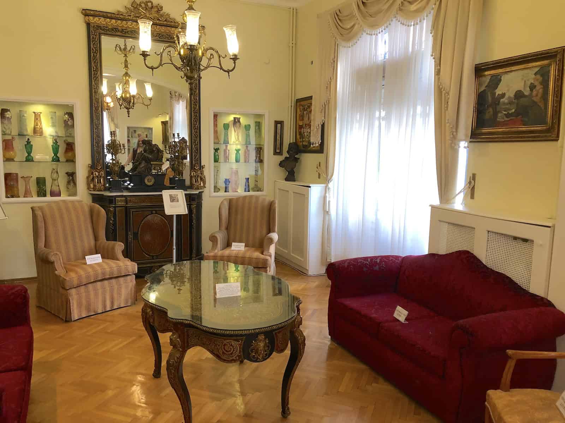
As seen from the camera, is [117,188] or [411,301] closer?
[411,301]

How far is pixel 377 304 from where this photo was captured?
3.51 m

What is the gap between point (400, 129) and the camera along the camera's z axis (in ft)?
14.8

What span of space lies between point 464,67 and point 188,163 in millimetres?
3802

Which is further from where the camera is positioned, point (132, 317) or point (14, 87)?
point (14, 87)

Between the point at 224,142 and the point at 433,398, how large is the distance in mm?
4620

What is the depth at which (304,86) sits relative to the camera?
20.9ft

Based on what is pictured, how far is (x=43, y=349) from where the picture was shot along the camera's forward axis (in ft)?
11.8

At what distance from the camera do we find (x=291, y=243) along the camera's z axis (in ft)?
20.0

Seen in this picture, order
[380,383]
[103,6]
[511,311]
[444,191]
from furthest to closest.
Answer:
1. [103,6]
2. [444,191]
3. [380,383]
4. [511,311]

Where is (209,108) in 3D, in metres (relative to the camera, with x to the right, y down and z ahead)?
(-1.02, -1.44, 6.19)

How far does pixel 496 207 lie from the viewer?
11.4 ft

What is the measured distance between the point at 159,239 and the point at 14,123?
2.18 meters

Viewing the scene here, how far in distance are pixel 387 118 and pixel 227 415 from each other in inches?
131

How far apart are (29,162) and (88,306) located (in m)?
2.24

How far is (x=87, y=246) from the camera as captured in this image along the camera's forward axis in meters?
4.70

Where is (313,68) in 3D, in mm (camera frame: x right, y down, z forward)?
(430, -1968, 6113)

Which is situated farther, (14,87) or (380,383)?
(14,87)

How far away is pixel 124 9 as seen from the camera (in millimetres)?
5574

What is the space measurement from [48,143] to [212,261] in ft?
9.86

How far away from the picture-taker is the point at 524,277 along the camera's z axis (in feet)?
9.62

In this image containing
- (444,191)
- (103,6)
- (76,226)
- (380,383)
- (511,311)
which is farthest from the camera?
(103,6)

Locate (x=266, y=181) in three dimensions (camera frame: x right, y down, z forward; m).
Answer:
(-0.24, -0.46, 6.67)
